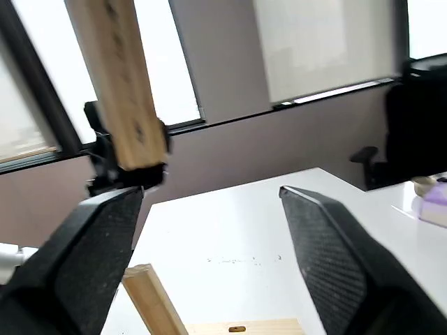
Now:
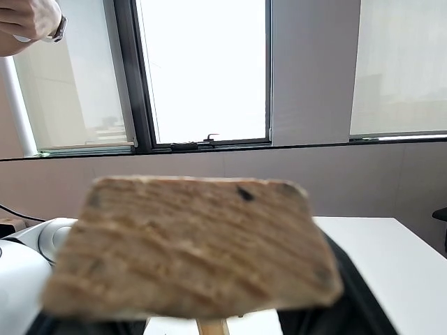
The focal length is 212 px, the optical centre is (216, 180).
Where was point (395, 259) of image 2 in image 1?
hidden
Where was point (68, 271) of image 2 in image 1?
on the gripper
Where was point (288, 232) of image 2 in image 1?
moved
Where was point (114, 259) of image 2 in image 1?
out of view
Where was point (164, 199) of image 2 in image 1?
moved
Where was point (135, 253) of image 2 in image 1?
out of view
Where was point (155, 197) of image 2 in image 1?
moved
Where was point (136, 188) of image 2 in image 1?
moved
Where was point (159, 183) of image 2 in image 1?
moved
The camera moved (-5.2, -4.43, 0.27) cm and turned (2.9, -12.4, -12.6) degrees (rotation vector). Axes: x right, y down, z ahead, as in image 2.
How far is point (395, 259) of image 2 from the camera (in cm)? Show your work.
Same point in image 1: hidden, so can't triangulate
Estimated depth ~ 62.3 cm
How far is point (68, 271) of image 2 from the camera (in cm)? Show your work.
Same point in image 1: it moves with the camera, so can't triangulate
Estimated depth ~ 5.3 cm
